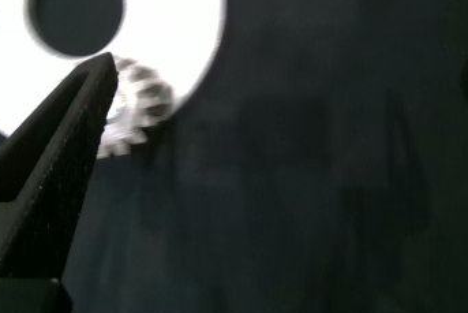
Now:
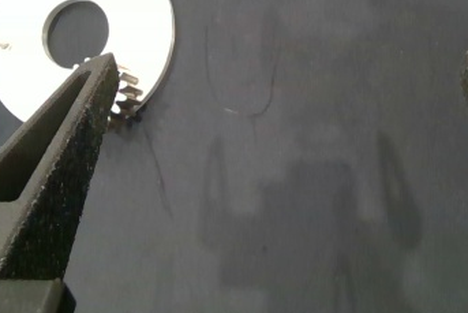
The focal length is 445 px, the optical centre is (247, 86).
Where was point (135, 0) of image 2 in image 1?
out of view
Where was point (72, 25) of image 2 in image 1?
out of view
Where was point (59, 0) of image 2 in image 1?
out of view
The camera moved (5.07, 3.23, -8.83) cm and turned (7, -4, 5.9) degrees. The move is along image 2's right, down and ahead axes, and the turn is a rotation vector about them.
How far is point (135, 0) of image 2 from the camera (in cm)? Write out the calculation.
Match in image 1: out of view, so can't triangulate
Estimated depth ≈ 30.5 cm
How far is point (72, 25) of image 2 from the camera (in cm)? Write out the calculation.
Match in image 1: out of view, so can't triangulate
Estimated depth ≈ 31.5 cm
